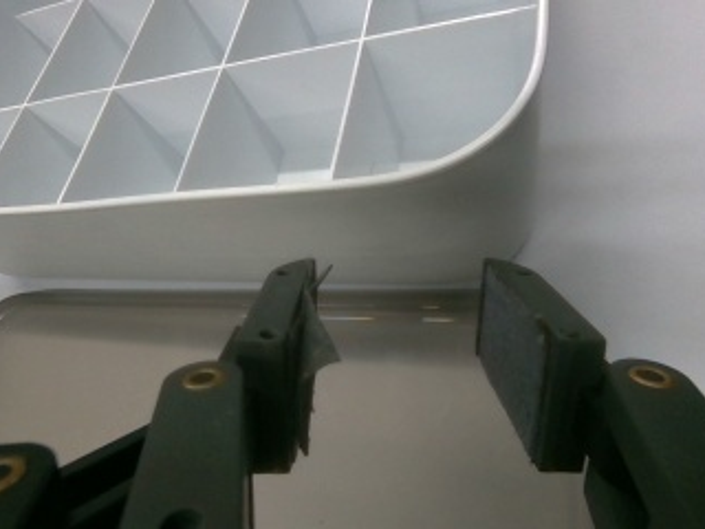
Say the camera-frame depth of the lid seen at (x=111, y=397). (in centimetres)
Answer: 20.5
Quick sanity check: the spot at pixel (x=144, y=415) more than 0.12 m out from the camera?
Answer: yes
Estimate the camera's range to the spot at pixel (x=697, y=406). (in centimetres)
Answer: 6.2
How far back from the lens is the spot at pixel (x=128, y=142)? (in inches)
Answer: 8.7
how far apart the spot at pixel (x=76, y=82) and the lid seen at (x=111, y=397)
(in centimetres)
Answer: 17.4
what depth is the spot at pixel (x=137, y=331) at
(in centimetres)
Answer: 21.6
